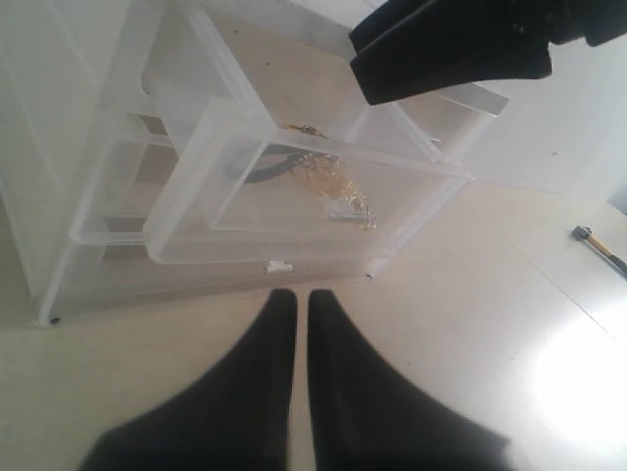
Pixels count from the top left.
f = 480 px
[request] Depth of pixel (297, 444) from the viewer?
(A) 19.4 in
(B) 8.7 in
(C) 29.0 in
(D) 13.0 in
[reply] (D) 13.0 in
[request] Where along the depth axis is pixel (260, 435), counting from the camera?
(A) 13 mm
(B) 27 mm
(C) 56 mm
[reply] (C) 56 mm
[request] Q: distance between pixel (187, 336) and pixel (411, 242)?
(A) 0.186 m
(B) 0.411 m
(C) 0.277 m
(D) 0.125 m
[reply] (B) 0.411 m
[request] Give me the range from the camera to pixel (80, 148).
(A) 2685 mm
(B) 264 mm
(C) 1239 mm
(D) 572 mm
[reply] (B) 264 mm
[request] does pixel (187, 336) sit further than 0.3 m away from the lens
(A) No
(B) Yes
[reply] (B) Yes
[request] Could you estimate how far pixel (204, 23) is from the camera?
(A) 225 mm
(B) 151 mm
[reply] (A) 225 mm
